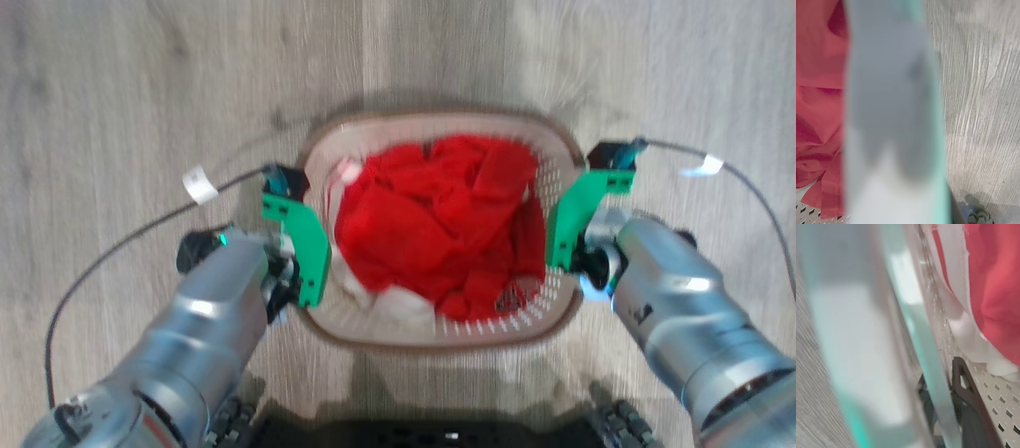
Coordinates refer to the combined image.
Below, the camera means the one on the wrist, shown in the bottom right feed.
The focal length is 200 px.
> Tell me the distance from the camera to the surface at column 819, row 436.
Around 37.4 cm.
> Please tell me the depth of the surface at column 805, row 436 as seen from the camera.
Estimated at 37.2 cm.
> Depth-wise, the surface at column 803, row 419 or the surface at column 807, row 333: which comes first?
Looks like the surface at column 807, row 333.
> How far is the surface at column 803, row 419 from the surface at column 799, row 340?
roughly 14.4 cm
> What's the distance to the surface at column 799, row 340 from the camera position?
29.0 cm from the camera.
